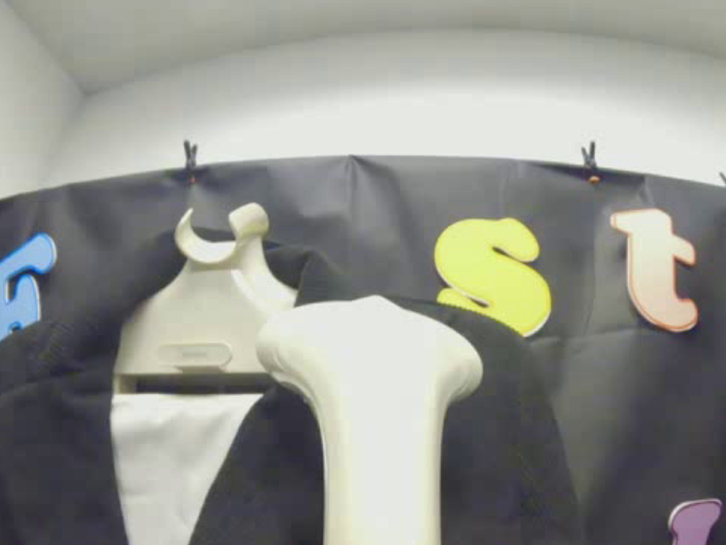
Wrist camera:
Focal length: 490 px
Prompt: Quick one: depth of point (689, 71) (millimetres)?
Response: 1332

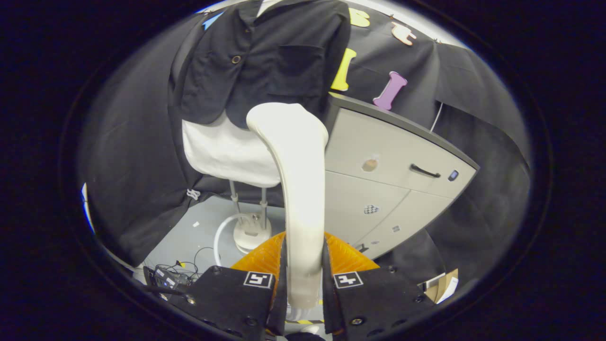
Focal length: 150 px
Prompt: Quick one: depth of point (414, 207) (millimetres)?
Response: 401

